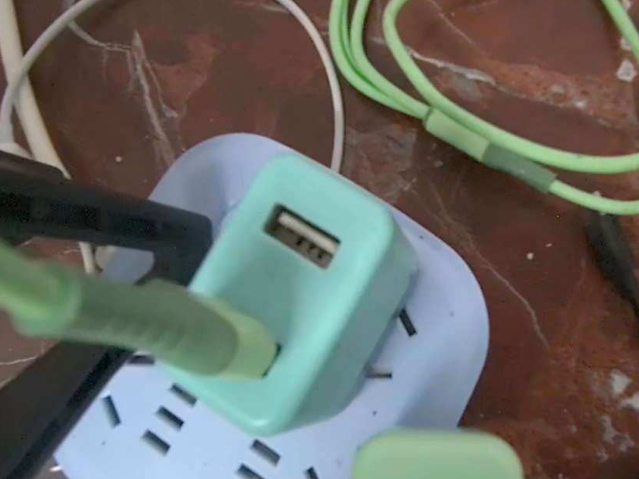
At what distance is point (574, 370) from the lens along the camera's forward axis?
140 mm

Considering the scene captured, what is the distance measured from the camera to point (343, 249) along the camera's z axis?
11.1 cm

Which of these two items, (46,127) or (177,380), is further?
(46,127)

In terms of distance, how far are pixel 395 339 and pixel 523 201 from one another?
61 mm

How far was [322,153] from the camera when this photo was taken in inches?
6.90

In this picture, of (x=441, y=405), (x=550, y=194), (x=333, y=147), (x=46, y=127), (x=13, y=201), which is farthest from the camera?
(x=46, y=127)

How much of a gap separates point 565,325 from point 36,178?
5.10 inches

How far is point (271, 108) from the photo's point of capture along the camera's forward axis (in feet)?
0.602

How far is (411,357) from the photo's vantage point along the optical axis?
12.6 centimetres

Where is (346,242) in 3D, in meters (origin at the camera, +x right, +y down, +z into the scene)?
(0.006, 0.001, 0.111)

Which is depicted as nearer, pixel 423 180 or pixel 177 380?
pixel 177 380

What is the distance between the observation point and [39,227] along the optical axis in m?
0.100

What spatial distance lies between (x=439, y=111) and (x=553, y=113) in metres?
0.038

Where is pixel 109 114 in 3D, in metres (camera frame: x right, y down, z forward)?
(-0.069, -0.039, 0.201)

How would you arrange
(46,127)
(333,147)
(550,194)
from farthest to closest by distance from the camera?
(46,127) → (333,147) → (550,194)

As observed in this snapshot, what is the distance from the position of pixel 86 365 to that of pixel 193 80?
10.9 centimetres

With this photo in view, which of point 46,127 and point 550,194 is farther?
point 46,127

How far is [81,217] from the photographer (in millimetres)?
107

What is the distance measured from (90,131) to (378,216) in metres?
0.130

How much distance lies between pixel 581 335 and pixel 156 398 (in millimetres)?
116

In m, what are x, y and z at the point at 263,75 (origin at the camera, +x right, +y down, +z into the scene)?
(-0.017, -0.051, 0.186)

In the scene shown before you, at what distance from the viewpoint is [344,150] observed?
173mm

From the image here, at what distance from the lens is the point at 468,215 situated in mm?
157
